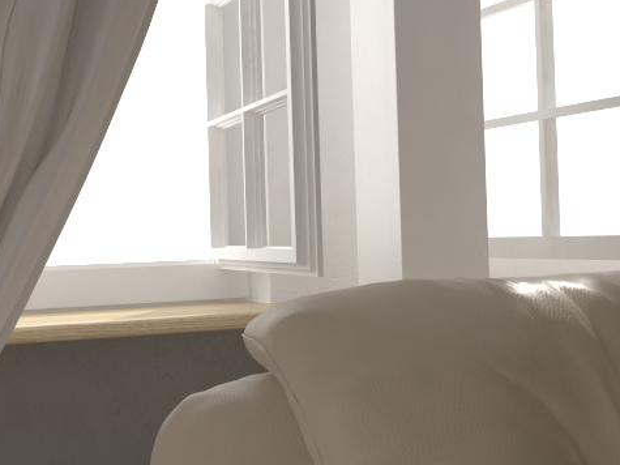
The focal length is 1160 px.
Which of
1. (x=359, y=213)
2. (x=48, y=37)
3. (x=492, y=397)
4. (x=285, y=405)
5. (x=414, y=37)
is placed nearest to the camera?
(x=492, y=397)

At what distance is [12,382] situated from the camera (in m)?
2.34

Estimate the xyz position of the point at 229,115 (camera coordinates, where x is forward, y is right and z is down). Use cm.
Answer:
(239, -17, -24)

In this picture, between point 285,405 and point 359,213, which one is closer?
point 285,405

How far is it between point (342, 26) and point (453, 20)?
38 cm

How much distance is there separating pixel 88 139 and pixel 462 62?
36.8 inches

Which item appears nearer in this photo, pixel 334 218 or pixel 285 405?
pixel 285 405

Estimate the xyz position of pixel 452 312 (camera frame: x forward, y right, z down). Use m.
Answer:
(1.19, 0.15, 0.08)

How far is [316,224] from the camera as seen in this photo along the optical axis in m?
1.97

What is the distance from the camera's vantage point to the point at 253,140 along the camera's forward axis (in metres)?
2.29

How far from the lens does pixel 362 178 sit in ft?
7.97

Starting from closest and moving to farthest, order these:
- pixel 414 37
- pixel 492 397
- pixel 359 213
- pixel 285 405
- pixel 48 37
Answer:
pixel 492 397
pixel 285 405
pixel 48 37
pixel 414 37
pixel 359 213

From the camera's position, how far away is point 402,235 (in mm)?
2278

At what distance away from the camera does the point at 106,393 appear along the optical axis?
2.41 meters

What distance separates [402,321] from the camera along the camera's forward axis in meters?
1.17

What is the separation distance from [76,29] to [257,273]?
101 cm

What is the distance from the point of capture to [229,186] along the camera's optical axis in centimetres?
264

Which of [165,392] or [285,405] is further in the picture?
[165,392]

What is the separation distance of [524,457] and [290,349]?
10.6 inches

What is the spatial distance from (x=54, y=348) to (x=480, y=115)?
988mm

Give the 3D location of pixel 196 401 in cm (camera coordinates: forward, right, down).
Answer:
(127, -12, 18)

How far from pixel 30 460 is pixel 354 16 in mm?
1126

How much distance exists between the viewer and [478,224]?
92.4 inches
